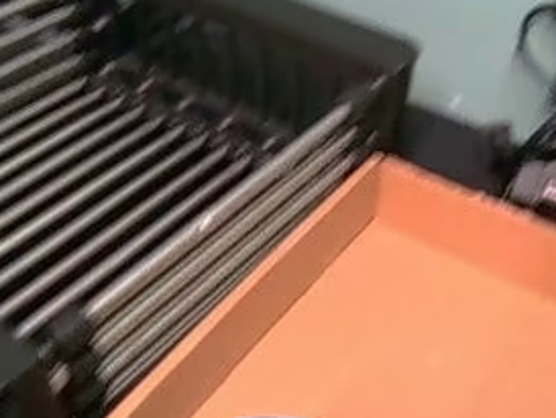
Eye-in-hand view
Using depth, how far is pixel 225,351 from pixel 139,231?
Roughly 105 mm
If I'm looking through this camera, how far away is pixel 314,70?
Roughly 417 mm
Which is the more faraway one, pixel 163,23 or pixel 225,351?
Pixel 163,23
depth of pixel 508,380
Roughly 343 mm
